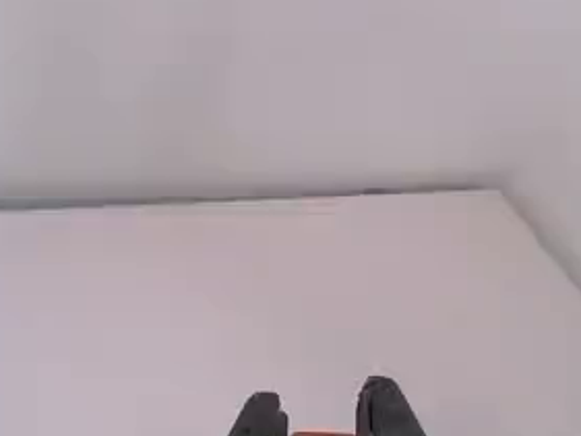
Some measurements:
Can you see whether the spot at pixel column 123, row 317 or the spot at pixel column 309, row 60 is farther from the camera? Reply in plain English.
I'd go with the spot at pixel column 309, row 60.

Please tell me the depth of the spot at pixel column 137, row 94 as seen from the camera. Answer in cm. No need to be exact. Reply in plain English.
It's roughly 57 cm from the lens.

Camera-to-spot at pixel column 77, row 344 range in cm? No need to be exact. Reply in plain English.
Close to 53 cm.

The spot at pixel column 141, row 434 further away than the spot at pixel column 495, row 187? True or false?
false

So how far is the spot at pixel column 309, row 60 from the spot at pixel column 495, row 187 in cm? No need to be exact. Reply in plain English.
approx 48 cm

